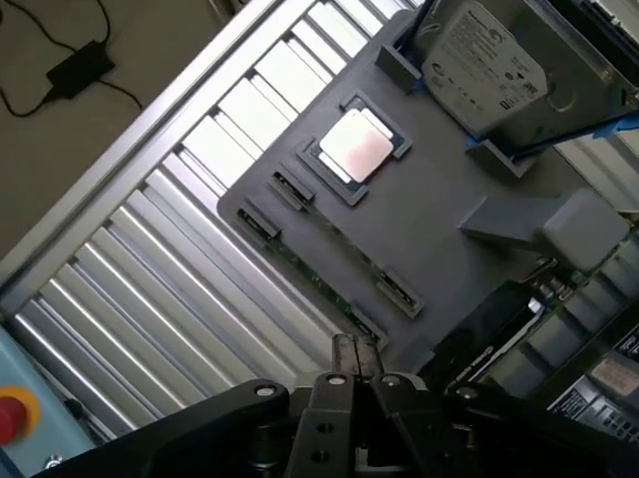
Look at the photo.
If the two were slid sideways, each keeping its distance from the camera, until they overlapped in the picture, which of the silver hard drive or the ram would be on top? Answer: the silver hard drive
Looking from the camera, where would a wedge on the ram stop it from drifting sideways into the silver hard drive, right or left? Answer: right
Suppose the ram and the silver hard drive traded spots. Would the ram then be nearer the camera than the silver hard drive? Answer: yes
In a swap of the silver hard drive and the square processor chip located at (354,144), is the silver hard drive's trip across the image toward the left or right? Answer: left
